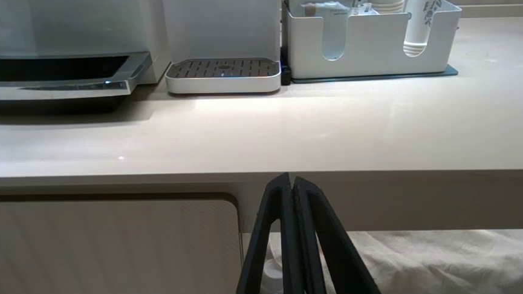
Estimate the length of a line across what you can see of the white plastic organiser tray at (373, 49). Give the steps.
Real size ≈ 9.4 cm
Endpoints: (372, 15), (375, 74)
Apparent size = sqrt((375 - 372)^2 + (74 - 15)^2) = 59 px
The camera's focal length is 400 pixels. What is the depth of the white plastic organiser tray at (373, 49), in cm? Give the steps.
Distance from the camera = focal length * real size / apparent size = 400 * 9.4 / 59 = 63.7 cm
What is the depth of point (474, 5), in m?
0.982
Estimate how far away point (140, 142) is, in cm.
52.9
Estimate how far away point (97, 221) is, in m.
0.504
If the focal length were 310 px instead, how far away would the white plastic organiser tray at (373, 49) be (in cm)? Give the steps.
Distance from the camera = focal length * real size / apparent size = 310 * 9.4 / 59 = 49.4 cm
